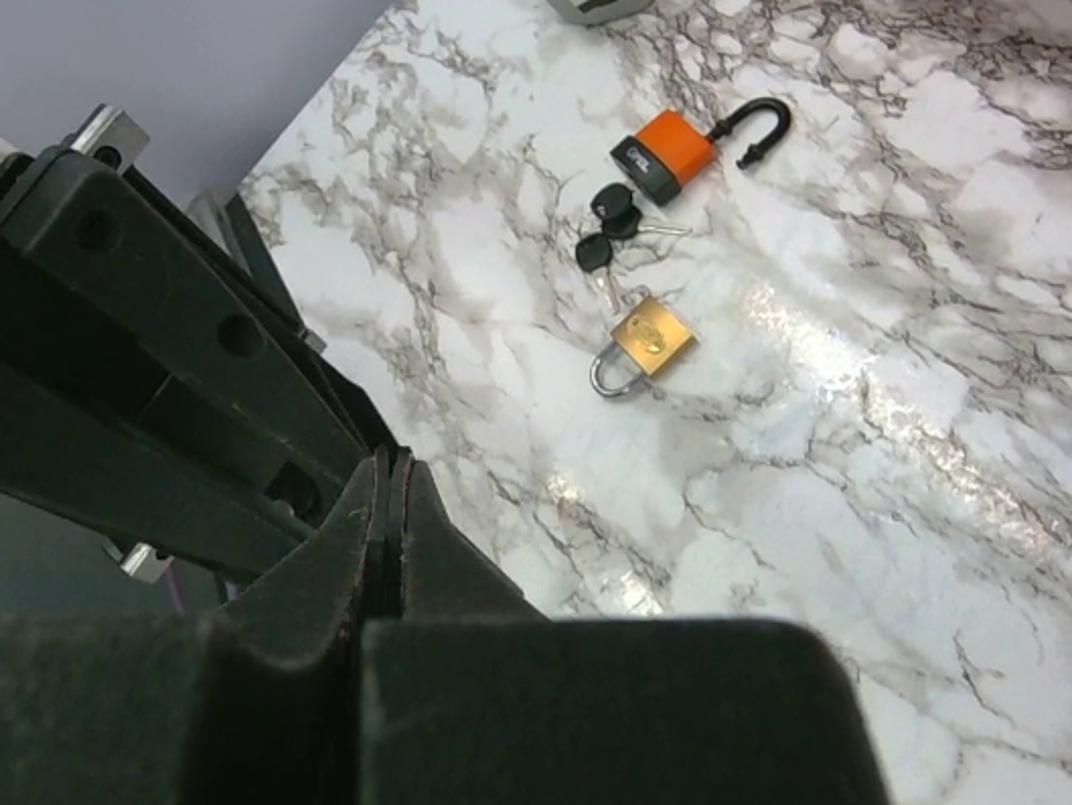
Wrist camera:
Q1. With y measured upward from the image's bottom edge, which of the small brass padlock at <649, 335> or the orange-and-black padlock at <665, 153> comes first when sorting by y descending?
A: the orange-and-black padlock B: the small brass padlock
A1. A

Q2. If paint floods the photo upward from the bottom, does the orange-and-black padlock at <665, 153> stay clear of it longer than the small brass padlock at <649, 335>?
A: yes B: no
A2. A

